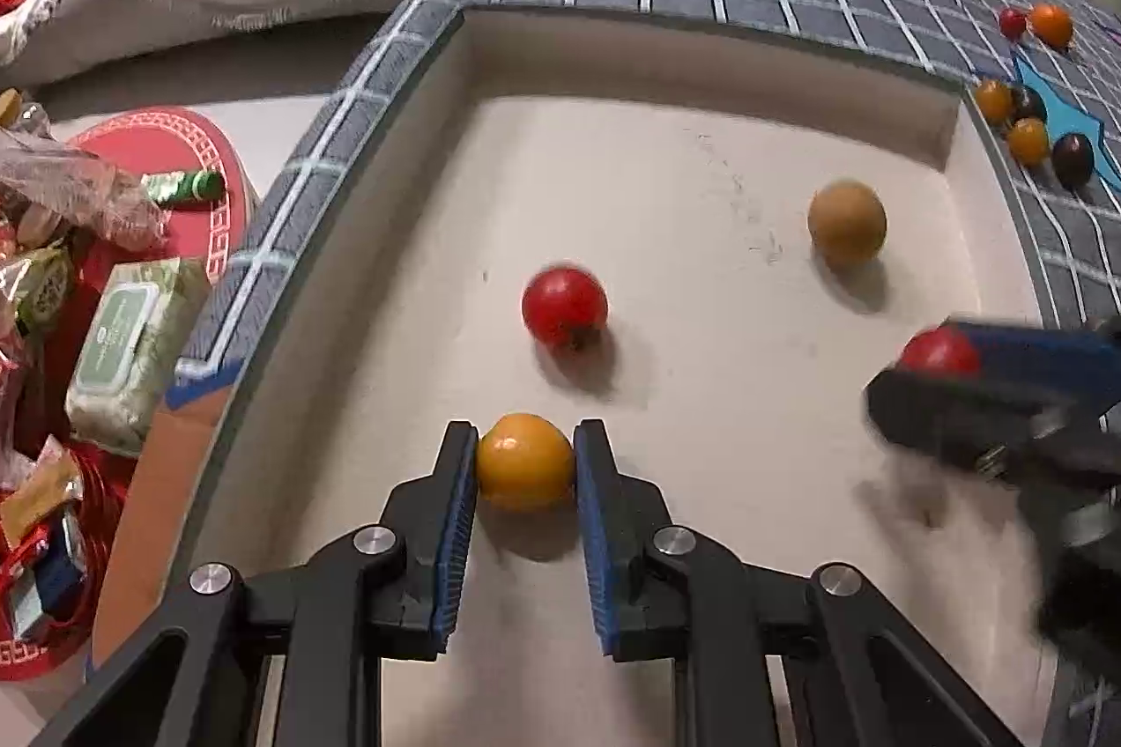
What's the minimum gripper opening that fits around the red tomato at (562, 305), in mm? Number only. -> 21
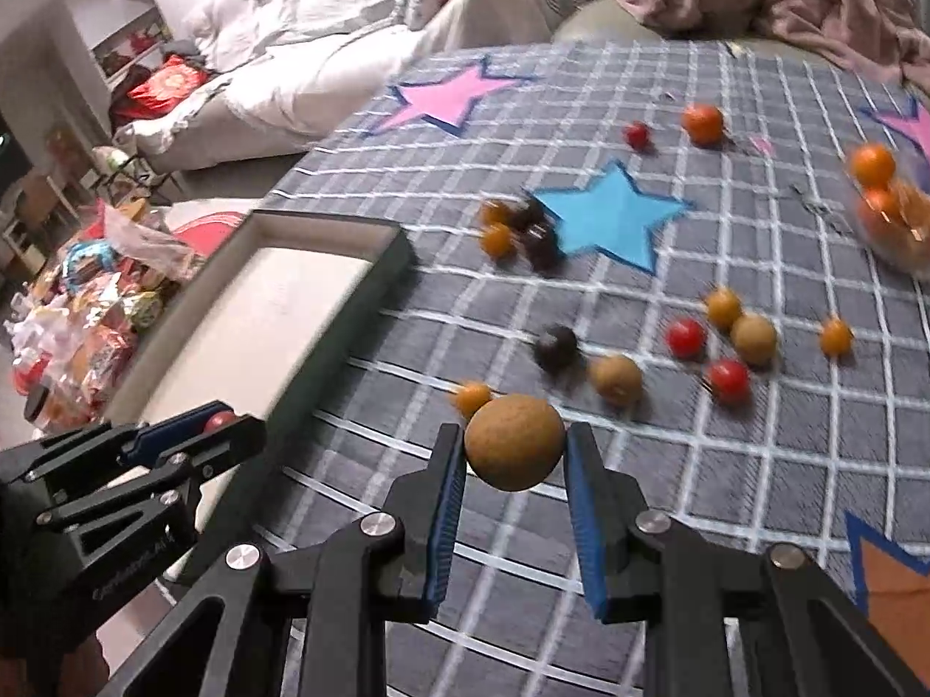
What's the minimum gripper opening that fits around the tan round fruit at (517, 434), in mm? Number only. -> 26
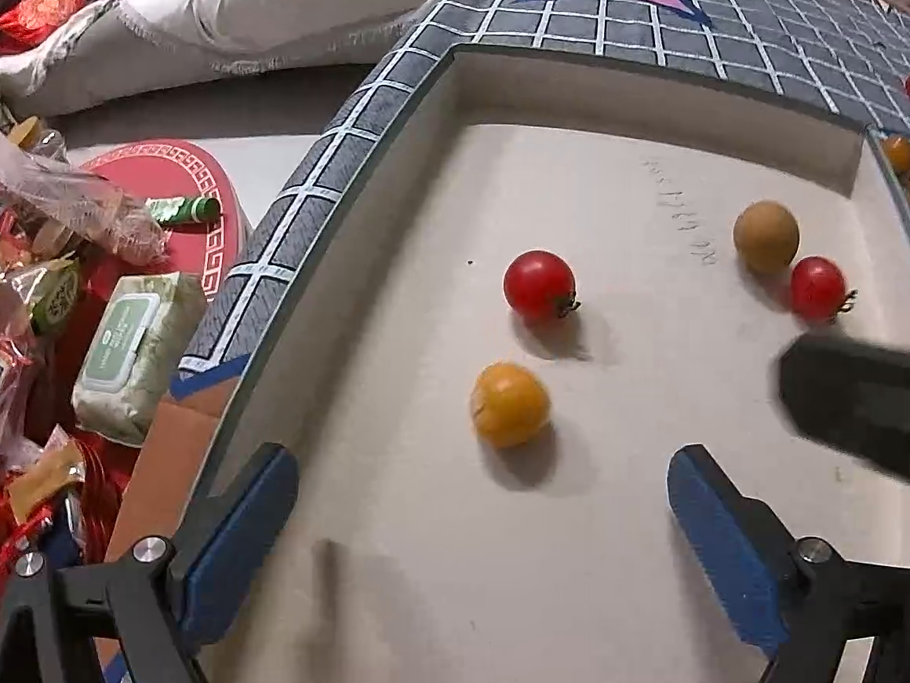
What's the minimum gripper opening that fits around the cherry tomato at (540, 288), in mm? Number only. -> 22
